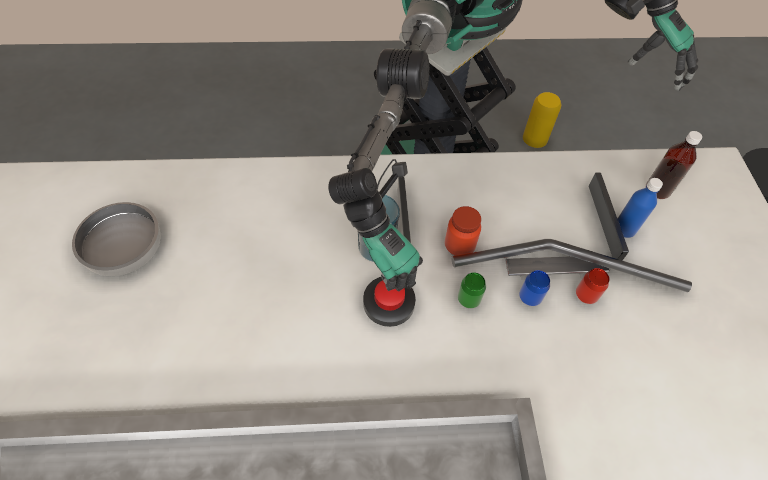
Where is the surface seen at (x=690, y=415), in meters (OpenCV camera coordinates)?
(0.618, 0.354, 1.114)

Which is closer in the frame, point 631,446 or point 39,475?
point 39,475

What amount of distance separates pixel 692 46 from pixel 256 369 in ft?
3.767

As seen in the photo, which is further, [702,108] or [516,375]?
[702,108]

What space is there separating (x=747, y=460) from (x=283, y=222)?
109.4cm

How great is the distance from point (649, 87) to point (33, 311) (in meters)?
2.859

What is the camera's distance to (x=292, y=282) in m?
1.258

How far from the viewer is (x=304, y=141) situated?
257.6 cm

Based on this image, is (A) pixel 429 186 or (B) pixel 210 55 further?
(B) pixel 210 55

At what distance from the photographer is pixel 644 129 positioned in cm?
268.4

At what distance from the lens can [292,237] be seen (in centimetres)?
132.6

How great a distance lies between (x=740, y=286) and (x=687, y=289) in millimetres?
153

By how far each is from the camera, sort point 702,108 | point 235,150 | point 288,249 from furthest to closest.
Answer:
point 702,108, point 235,150, point 288,249

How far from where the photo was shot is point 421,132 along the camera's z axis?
5.902 feet

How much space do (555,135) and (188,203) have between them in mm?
1867

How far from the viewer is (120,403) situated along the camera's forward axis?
1.095 meters

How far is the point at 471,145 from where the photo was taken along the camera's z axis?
2.038 m

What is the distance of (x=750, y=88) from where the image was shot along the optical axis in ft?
9.430

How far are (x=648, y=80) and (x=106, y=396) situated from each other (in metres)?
2.869

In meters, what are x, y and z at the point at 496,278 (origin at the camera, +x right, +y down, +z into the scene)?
(0.260, 0.089, 1.279)

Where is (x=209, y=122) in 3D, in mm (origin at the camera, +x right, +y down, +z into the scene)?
(-829, -558, 2627)

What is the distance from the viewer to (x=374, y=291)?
1219mm

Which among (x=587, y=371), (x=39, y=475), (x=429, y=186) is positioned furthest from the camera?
(x=429, y=186)
